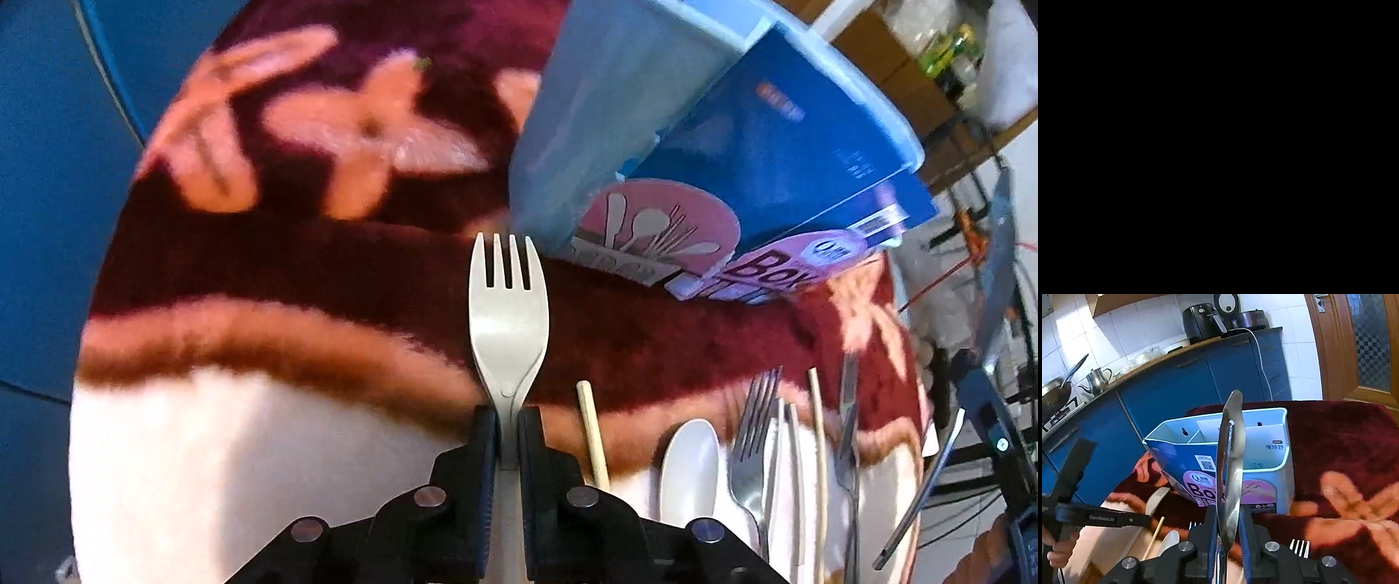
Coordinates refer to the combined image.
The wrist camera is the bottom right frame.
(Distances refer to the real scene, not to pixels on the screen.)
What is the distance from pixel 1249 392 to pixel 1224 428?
43.69 inches

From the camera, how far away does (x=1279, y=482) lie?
185mm

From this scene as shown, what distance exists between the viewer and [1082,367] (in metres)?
0.878

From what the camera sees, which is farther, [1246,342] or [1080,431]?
[1246,342]

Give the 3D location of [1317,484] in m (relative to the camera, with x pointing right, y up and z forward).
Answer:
(0.134, -0.060, 0.232)

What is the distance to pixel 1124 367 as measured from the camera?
92.1cm

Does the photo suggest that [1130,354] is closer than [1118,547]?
No

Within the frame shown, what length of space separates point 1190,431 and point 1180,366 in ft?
2.119

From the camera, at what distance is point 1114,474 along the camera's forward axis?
70.1 cm

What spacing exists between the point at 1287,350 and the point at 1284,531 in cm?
148.4

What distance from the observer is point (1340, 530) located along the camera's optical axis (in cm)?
15.6

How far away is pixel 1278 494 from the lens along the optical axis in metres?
0.195

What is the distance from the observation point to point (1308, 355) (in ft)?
4.023

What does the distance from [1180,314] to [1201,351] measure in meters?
0.692

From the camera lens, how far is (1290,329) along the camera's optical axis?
1.199m

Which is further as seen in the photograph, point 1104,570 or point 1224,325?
point 1224,325

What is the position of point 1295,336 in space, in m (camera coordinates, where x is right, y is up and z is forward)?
(0.555, 0.806, 1.206)

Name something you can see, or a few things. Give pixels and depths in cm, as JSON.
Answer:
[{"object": "steel knife", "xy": [1230, 465], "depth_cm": 11.0}, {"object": "blue organizer box", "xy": [1265, 462], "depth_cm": 24.2}]
